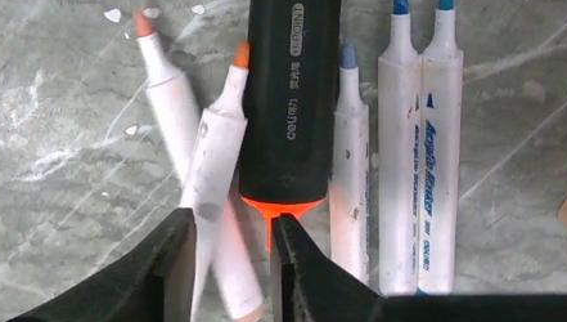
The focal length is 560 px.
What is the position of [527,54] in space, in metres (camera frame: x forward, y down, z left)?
(0.175, -0.033, -0.075)

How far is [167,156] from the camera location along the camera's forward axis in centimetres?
17.6

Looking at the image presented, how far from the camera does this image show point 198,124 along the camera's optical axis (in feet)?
0.551

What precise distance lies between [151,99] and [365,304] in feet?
0.342

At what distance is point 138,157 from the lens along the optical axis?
0.175 metres

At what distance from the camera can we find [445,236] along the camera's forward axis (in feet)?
0.618

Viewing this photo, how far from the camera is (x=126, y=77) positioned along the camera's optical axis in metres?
0.164

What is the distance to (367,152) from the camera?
0.176m

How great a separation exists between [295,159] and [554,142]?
0.299 feet

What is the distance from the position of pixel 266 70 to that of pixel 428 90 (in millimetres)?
50

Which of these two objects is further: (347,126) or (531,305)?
(347,126)

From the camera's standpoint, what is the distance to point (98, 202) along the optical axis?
180mm

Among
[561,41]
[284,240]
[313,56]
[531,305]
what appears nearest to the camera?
[531,305]

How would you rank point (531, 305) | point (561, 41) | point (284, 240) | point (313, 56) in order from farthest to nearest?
point (561, 41) > point (313, 56) > point (284, 240) > point (531, 305)

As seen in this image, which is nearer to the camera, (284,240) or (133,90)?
(284,240)

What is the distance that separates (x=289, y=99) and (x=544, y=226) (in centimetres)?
11.1

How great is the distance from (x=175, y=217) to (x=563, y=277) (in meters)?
0.155

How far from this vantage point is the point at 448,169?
17.8cm

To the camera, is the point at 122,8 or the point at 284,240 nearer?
the point at 284,240

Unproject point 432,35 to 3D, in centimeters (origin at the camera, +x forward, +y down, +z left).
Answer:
(16.9, -3.8, -4.4)

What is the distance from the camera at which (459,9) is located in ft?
0.547

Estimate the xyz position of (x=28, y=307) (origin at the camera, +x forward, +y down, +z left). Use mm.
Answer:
(195, 52, 91)

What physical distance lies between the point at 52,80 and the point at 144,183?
43 millimetres
